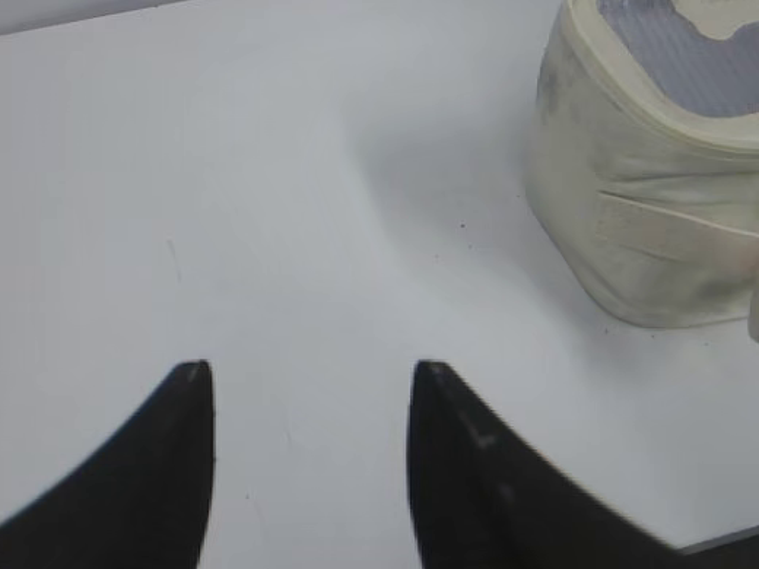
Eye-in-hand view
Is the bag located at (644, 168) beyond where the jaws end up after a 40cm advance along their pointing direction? no
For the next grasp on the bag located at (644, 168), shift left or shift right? right
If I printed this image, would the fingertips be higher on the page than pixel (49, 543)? yes
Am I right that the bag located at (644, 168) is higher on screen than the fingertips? yes
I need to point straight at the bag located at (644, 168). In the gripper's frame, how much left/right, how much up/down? right: 16.7cm; down: 2.8cm
